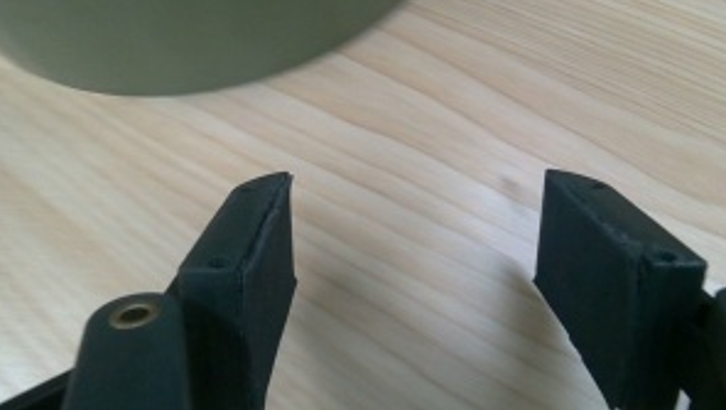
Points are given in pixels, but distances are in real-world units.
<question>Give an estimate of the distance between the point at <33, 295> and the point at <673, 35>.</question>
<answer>approximately 175 mm</answer>
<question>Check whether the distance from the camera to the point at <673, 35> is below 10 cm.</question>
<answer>no</answer>
